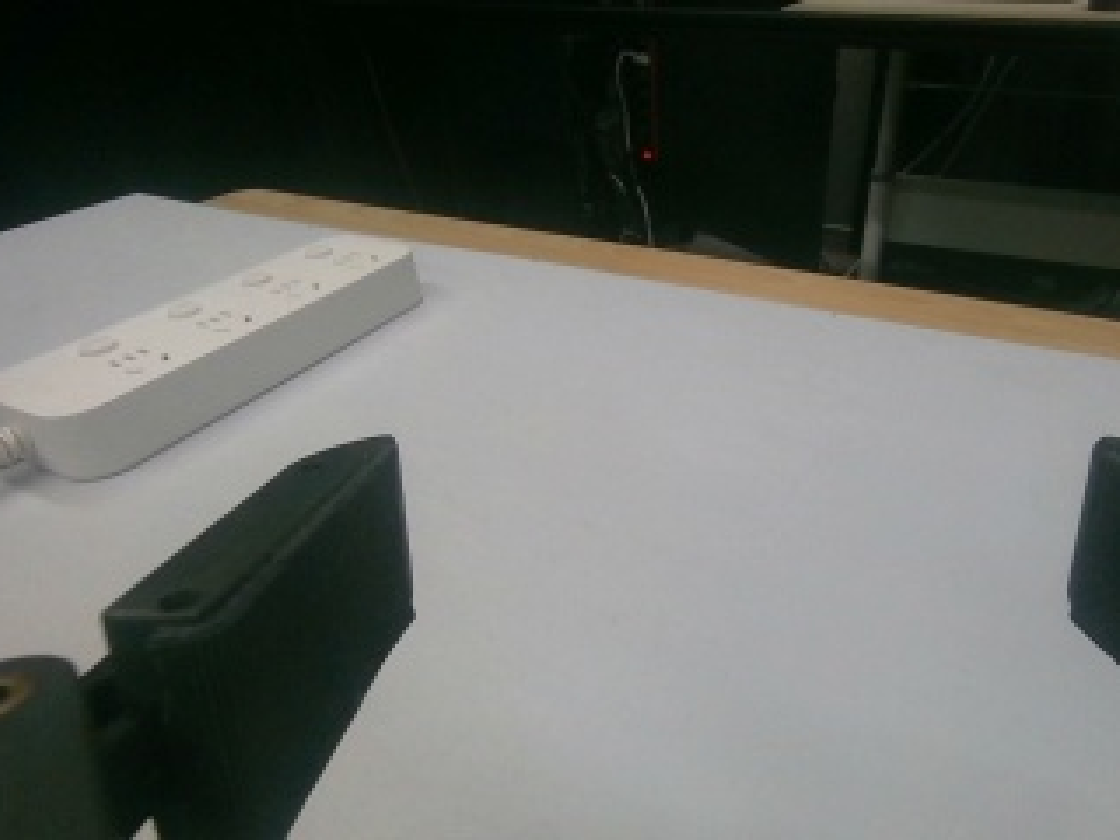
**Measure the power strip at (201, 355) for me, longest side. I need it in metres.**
0.196 m

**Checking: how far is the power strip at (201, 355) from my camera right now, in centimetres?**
33.2 cm

